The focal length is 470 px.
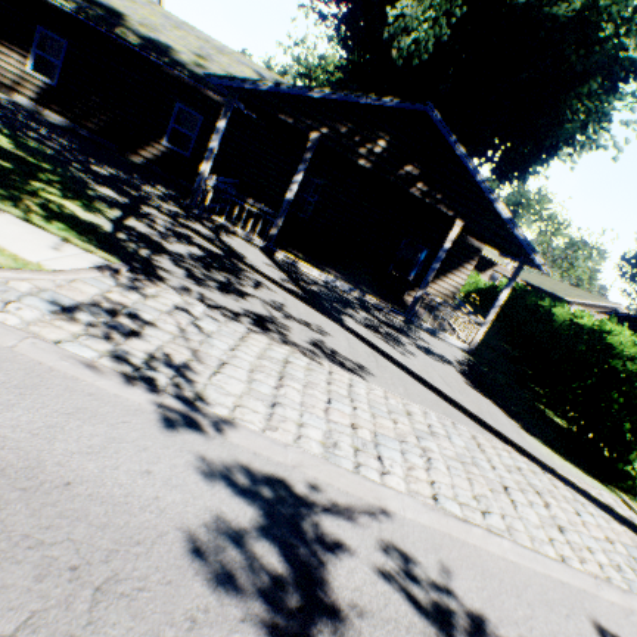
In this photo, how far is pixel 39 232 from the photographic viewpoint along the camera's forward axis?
7417 mm

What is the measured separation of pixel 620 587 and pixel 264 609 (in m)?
4.79

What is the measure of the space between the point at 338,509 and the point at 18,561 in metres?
2.46

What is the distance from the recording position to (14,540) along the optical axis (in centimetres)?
275

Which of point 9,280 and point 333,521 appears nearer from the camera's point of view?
point 333,521

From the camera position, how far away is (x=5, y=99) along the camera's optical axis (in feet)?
61.0

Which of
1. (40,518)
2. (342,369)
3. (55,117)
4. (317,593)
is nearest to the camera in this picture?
(40,518)

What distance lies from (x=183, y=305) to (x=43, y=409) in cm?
365

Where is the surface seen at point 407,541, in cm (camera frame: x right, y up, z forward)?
(85, -214, 421)

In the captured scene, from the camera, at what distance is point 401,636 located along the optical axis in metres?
3.13

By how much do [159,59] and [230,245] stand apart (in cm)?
838

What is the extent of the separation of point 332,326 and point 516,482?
525cm

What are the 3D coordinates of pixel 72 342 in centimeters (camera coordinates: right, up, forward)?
(-241, -29, 506)

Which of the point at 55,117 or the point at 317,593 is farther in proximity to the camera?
the point at 55,117

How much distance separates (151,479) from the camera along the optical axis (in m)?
3.64

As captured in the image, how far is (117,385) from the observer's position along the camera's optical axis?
4667mm

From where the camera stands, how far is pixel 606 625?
4.22m

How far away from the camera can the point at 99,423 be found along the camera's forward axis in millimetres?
4027

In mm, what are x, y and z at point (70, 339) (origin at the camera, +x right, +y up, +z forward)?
(-2454, -260, 5086)

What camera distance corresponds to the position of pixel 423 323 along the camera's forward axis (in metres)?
15.6

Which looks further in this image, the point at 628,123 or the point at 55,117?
the point at 628,123

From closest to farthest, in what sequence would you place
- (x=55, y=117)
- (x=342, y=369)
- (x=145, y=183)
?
1. (x=342, y=369)
2. (x=145, y=183)
3. (x=55, y=117)

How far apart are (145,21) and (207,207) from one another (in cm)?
897
